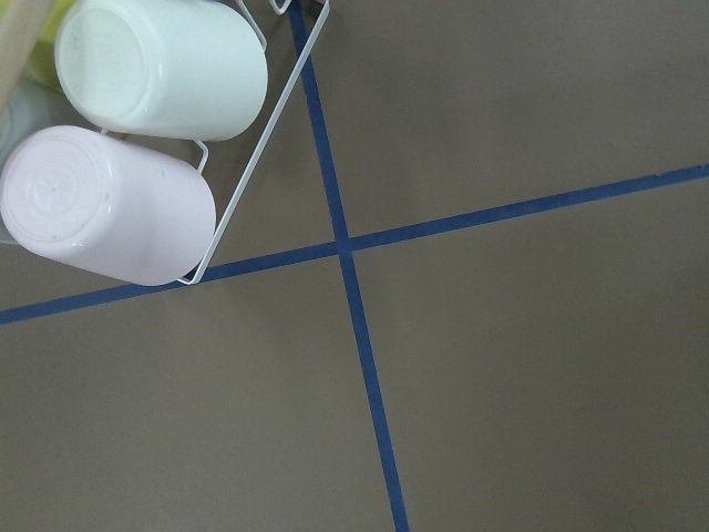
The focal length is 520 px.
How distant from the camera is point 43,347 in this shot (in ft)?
1.261

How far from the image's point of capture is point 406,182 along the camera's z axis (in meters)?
0.379

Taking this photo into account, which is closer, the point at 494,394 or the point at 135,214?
the point at 135,214

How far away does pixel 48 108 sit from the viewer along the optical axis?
0.247 metres

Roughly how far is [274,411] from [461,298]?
162mm

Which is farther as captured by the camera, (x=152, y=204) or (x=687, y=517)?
(x=687, y=517)

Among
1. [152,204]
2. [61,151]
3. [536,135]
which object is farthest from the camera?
[536,135]

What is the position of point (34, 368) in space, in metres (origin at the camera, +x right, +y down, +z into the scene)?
(-0.240, 0.074, 0.384)

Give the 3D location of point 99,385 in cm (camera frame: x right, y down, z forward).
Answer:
(-19.1, 8.7, 38.4)

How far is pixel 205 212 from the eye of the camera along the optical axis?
285mm

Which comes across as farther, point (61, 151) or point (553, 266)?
point (553, 266)

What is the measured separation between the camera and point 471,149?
0.378 metres

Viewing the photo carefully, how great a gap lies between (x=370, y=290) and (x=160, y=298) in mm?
156

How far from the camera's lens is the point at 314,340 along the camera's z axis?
0.381 m

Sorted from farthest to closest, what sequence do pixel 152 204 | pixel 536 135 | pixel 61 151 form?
pixel 536 135
pixel 152 204
pixel 61 151

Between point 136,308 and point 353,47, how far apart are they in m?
0.251

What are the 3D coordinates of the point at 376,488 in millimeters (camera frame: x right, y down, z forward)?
(16, 162, 381)

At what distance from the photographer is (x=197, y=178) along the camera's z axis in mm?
288

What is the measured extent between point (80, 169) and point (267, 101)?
0.187 metres

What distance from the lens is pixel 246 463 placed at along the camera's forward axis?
1.255ft

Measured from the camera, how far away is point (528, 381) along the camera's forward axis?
379mm

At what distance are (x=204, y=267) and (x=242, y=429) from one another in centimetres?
12.3

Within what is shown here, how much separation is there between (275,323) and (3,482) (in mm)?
239
